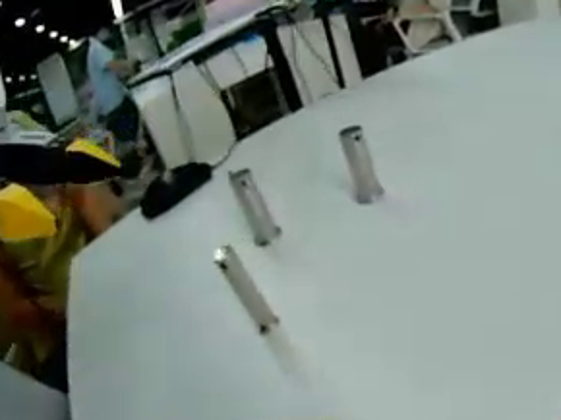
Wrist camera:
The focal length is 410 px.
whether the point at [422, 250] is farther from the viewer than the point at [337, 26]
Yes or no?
no
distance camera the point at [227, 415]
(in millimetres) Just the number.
218
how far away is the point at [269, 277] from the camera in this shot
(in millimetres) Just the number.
309
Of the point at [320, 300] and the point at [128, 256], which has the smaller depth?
point at [320, 300]
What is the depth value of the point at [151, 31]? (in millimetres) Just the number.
4881
